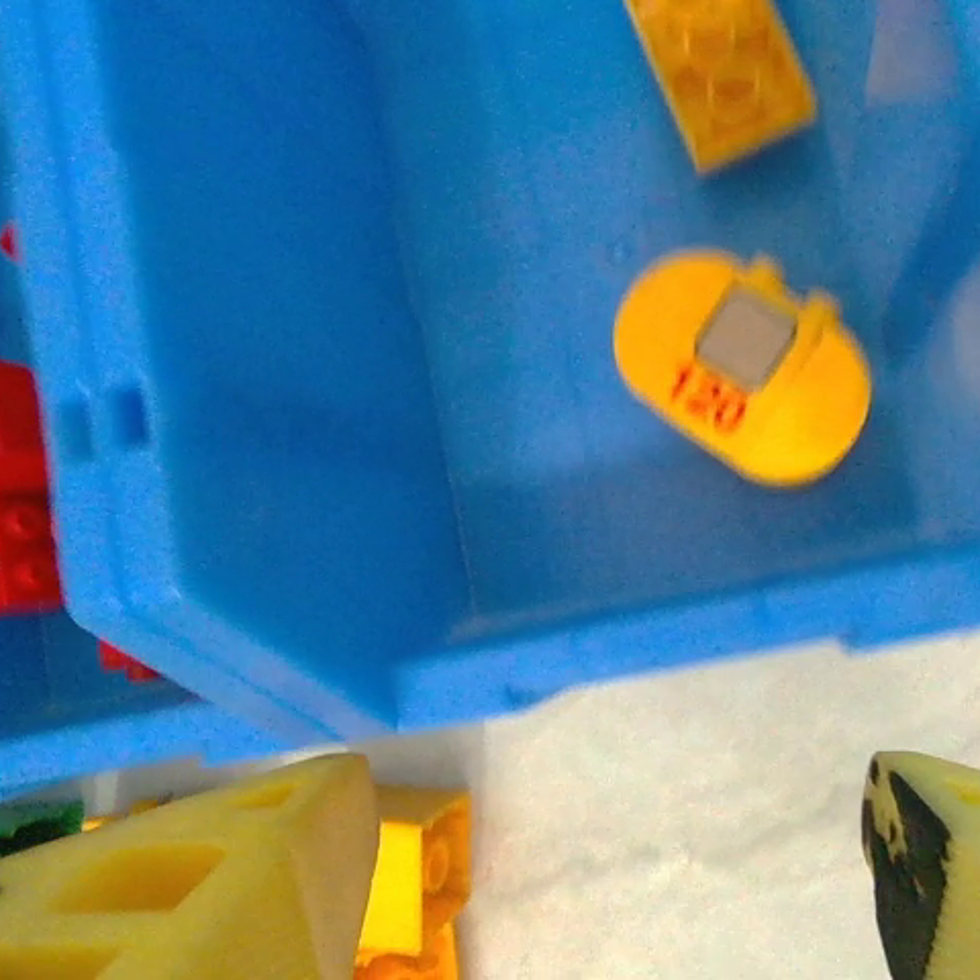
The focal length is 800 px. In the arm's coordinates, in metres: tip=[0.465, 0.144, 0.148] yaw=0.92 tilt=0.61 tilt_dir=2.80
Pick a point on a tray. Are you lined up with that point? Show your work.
Tray: at (676, 633)
Spot straight below the gripper: (714, 676)
Offset right in the picture ~ -0.002 m
Offset up in the picture ~ 0.015 m
Picture right, in the arm's axes = (cos(yaw), sin(yaw)) = (cos(0.92), sin(0.92)) = (0.606, 0.796)
Picture up, in the arm's axes = (-sin(yaw), cos(yaw)) = (-0.796, 0.606)
Move = offset right * picture right + offset up * picture up = -0.002 * (0.606, 0.796) + 0.015 * (-0.796, 0.606) = (-0.013, 0.007) m
New position = tip + move = (0.465, 0.144) + (-0.013, 0.007) = (0.452, 0.151) m
Distance to move = sqrt((-0.013)**2 + 0.007**2) = 0.015 m
Lined up (within 0.02 m)? 0.015 < 0.02, so yes
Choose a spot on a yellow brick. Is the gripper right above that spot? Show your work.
Yellow brick: at (721, 72)
Spot straight below the gripper: (714, 676)
Offset right in the picture ~ 0.009 m
Offset up in the picture ~ 0.156 m
Picture right, in the arm's axes = (cos(yaw), sin(yaw)) = (cos(0.92), sin(0.92)) = (0.606, 0.796)
Picture up, in the arm's axes = (-sin(yaw), cos(yaw)) = (-0.796, 0.606)
Move = offset right * picture right + offset up * picture up = 0.009 * (0.606, 0.796) + 0.156 * (-0.796, 0.606) = (-0.119, 0.102) m
New position = tip + move = (0.465, 0.144) + (-0.119, 0.102) = (0.346, 0.246) m
Distance to move = sqrt((-0.119)**2 + 0.102**2) = 0.157 m
Lined up (within 0.02 m)? 0.157 >= 0.02, so no
